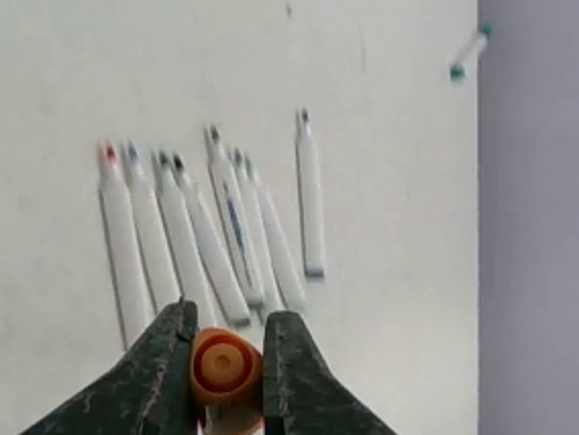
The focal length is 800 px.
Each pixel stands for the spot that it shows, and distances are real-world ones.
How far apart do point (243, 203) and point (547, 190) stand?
0.502 metres

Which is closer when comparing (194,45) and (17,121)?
(17,121)

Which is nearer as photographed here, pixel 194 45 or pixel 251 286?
pixel 194 45

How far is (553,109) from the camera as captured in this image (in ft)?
2.835

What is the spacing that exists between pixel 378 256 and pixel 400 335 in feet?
0.271

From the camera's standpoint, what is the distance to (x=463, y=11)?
822 millimetres

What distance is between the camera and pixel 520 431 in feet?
2.904

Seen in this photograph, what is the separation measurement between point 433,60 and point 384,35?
0.112 meters

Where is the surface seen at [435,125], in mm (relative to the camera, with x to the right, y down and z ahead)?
(135, -85, 750)

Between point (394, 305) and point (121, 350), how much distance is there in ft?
1.095

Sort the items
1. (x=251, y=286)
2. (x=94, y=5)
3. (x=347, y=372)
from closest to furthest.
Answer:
(x=94, y=5)
(x=251, y=286)
(x=347, y=372)

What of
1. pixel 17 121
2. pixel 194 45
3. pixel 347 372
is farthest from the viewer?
pixel 347 372

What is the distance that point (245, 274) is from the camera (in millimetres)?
465

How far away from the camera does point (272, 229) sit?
1.625 feet

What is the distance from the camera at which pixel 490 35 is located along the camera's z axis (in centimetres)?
89.6

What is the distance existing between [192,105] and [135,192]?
7.3 cm

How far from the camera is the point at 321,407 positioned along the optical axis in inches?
3.72

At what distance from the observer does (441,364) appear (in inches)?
30.24

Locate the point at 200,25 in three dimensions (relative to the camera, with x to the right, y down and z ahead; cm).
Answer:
(-4.9, -10.6, 44.3)

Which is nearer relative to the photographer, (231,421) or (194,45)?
(231,421)

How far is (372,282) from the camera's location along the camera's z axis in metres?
0.634

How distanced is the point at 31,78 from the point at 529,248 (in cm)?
65.7

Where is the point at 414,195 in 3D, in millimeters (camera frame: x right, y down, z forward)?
(110, -20, 710)
